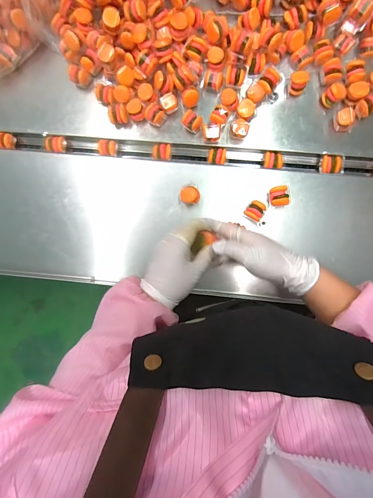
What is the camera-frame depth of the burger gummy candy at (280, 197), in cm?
47.4
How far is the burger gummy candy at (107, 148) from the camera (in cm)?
50.4
